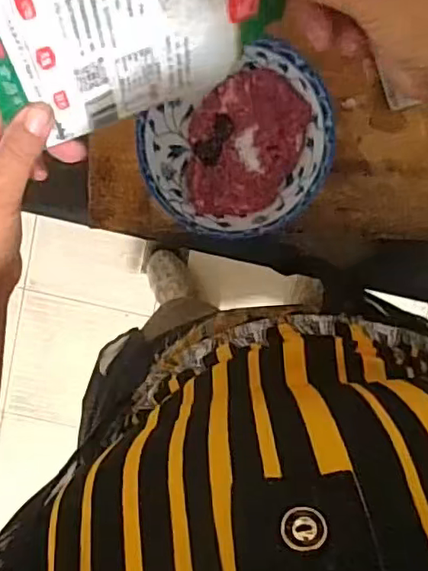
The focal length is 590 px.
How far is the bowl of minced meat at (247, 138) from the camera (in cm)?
47.6
